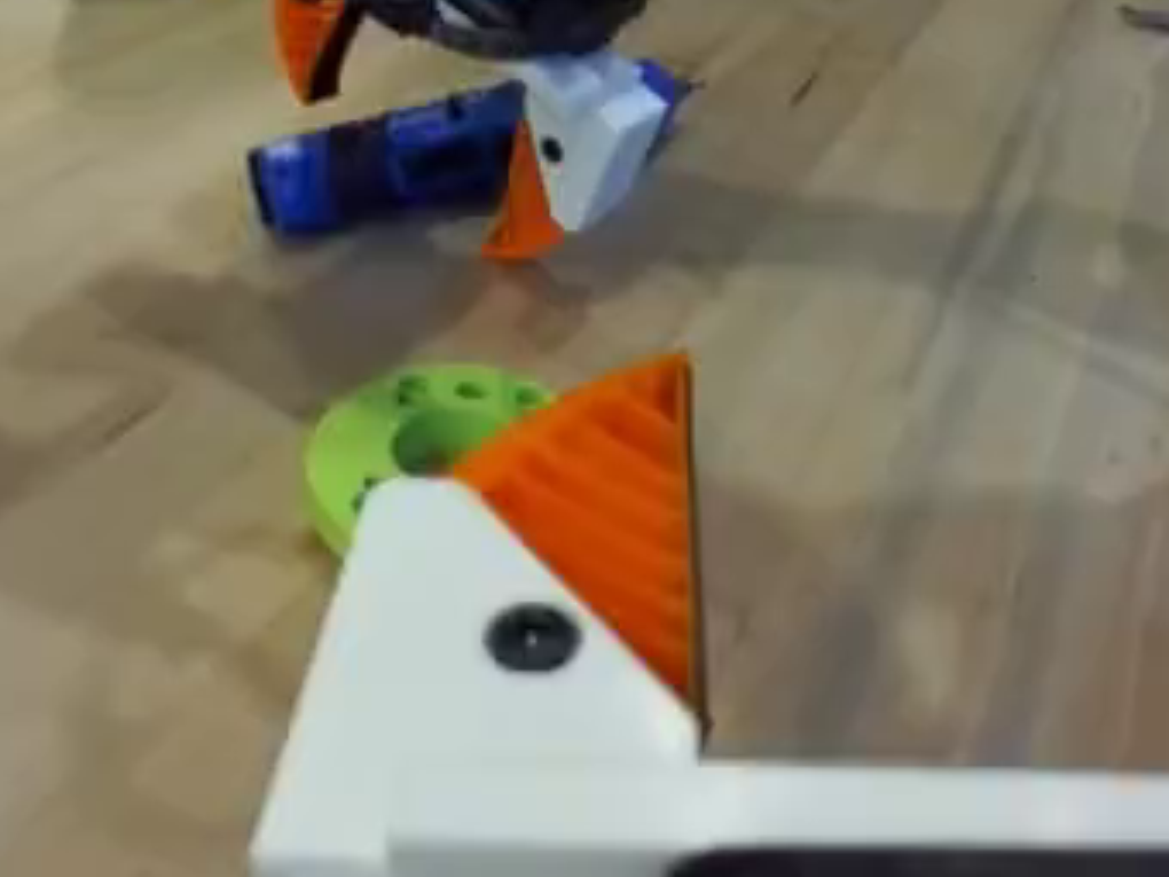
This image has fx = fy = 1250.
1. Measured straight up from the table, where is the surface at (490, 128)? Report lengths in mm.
It's 38 mm up.
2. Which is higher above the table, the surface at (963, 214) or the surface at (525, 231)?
The surface at (525, 231) is higher.
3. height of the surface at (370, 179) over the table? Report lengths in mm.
Its height is 26 mm.
